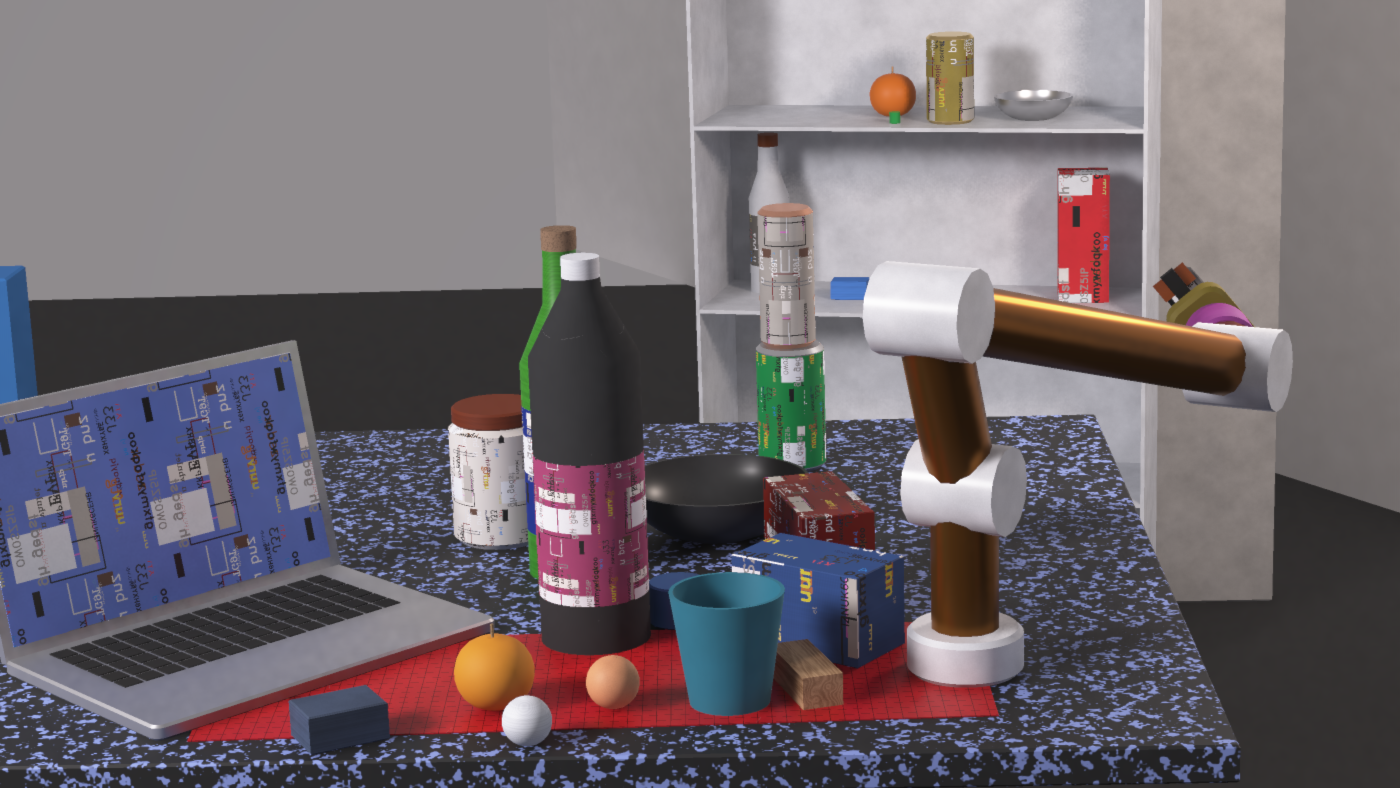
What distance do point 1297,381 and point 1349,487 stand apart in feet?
0.697

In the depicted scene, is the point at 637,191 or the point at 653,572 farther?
the point at 637,191

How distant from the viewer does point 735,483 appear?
2.471 metres

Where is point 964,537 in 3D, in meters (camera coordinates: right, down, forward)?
(0.197, 0.107, 1.990)

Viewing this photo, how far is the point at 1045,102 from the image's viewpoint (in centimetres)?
366.8

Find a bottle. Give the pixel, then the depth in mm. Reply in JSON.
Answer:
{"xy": [588, 471], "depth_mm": 2063}

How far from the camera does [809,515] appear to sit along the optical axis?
217.0cm

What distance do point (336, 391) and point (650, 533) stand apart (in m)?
3.298

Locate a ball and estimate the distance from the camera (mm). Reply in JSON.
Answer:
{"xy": [612, 682], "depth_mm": 1963}

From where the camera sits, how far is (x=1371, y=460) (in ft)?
15.088

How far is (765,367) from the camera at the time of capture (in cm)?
256.8

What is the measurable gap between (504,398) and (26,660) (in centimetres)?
51.0

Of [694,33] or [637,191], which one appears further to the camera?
[637,191]

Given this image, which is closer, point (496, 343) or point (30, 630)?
point (30, 630)

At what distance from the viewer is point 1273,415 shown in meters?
4.058

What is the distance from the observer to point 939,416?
76.48 inches

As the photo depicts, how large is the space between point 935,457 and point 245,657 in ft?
1.857

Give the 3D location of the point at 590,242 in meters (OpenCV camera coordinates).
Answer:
(-0.286, -0.396, 6.973)

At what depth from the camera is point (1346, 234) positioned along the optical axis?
4567mm
